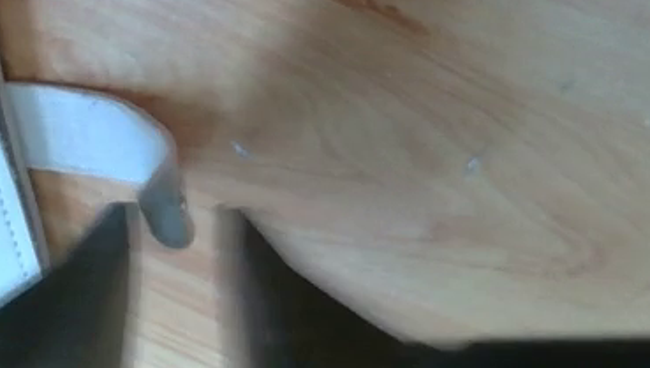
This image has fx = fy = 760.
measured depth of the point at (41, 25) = 0.147 metres
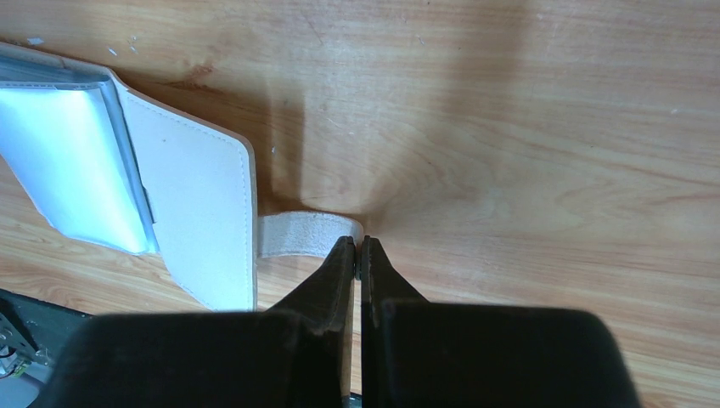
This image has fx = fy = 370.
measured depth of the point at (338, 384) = 0.062 metres
